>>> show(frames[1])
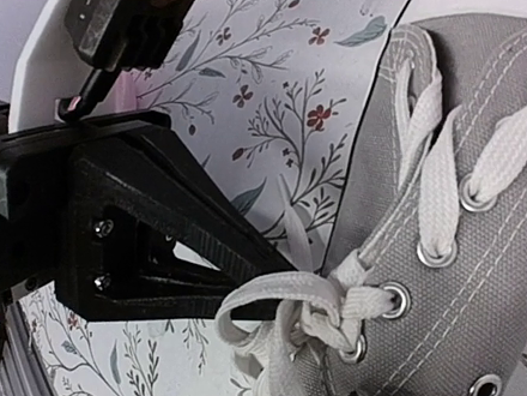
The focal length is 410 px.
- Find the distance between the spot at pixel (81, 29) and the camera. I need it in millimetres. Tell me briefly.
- 107 millimetres, roughly.
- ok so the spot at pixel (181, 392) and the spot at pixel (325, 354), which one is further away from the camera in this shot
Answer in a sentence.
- It would be the spot at pixel (181, 392).
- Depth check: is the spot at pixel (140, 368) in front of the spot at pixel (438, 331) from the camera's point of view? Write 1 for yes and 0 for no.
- 0
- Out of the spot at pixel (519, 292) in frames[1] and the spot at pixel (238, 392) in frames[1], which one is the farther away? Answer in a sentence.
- It's the spot at pixel (238, 392) in frames[1].
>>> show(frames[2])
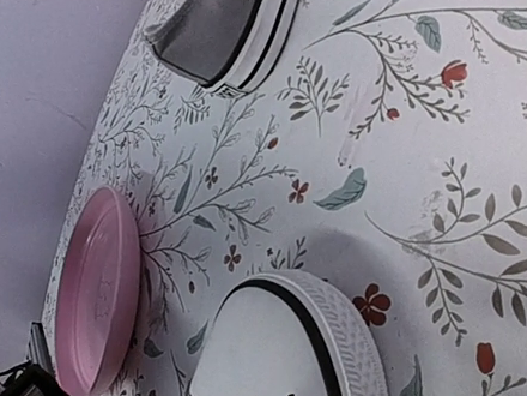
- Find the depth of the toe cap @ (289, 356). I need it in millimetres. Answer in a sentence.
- The camera is 122 millimetres from the toe cap @ (289, 356).
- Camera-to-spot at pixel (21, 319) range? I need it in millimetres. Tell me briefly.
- Close to 639 millimetres.
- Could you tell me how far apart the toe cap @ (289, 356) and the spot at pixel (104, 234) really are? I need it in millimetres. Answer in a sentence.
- It comes to 301 millimetres.
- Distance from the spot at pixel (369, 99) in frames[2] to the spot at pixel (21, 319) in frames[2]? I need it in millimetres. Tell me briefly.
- Best guess: 727 millimetres.
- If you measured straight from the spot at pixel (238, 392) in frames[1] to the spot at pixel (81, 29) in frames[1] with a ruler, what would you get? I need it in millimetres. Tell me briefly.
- Just about 157 millimetres.
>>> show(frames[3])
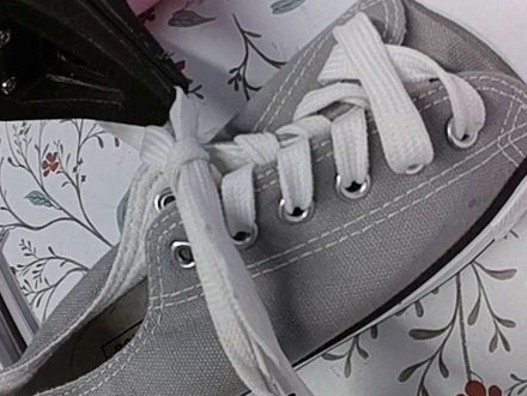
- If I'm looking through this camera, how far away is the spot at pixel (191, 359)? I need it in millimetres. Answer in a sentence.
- The camera is 105 millimetres from the spot at pixel (191, 359).
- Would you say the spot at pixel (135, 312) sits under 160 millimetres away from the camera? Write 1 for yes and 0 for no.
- 1
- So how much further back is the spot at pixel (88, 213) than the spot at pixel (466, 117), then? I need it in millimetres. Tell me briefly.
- 107 millimetres farther.
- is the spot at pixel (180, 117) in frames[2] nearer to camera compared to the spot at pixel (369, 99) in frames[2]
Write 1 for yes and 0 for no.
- 0
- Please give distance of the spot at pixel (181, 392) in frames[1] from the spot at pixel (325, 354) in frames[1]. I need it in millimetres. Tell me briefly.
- Estimated: 125 millimetres.
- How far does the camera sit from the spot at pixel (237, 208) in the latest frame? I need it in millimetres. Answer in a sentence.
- It's 99 millimetres away.
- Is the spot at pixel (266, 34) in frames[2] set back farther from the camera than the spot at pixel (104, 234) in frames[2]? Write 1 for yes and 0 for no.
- 0
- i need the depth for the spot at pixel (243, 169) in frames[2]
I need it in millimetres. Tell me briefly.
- Roughly 232 millimetres from the viewpoint.
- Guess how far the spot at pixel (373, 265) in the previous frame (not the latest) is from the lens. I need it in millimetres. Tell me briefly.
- Somewhere near 146 millimetres.
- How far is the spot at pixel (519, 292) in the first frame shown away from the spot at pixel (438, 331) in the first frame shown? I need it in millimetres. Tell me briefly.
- Somewhere around 20 millimetres.
